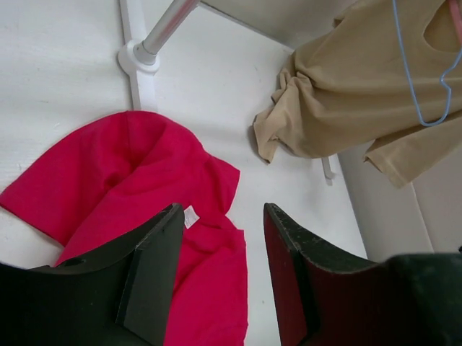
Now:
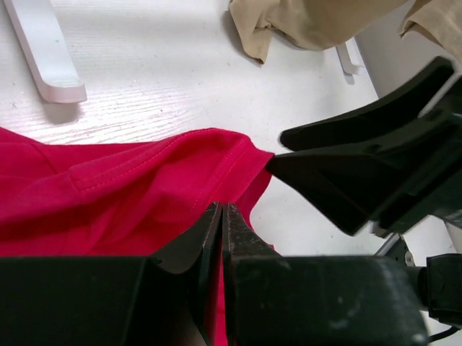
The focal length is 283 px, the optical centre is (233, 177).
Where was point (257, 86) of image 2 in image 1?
[263, 177]
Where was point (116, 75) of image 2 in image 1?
hidden
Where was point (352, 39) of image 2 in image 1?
[334, 155]
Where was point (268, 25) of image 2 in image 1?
[276, 138]
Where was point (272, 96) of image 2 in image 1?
[272, 186]
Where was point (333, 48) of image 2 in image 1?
[319, 159]
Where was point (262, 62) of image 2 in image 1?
[269, 162]
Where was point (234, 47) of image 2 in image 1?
[252, 150]
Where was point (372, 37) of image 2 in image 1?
[349, 154]
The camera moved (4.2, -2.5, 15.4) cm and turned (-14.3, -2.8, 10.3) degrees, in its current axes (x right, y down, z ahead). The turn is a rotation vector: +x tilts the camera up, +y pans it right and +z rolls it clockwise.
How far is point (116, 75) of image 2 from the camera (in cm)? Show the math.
In image 1: hidden, so can't triangulate
Depth by eye ≈ 28.1 cm
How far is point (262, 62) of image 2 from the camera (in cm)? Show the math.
In image 1: (269, 162)
Lens distortion: small
With the camera's turn undone = (269, 162) rotated by (14.3, 2.8, -10.3) degrees = (275, 81)
Parallax in y = 81 - 62 = 19 px
Pixels from centre = 81 - 177 = -96 px
Depth = (focal length × move down - pixels from centre × move ahead) / parallax = (283 × (-2.5) - (-96) × 15.4) / 19 = (-707.5 - (-1478.4)) / 19 = 770.9 / 19 = 40.6 cm
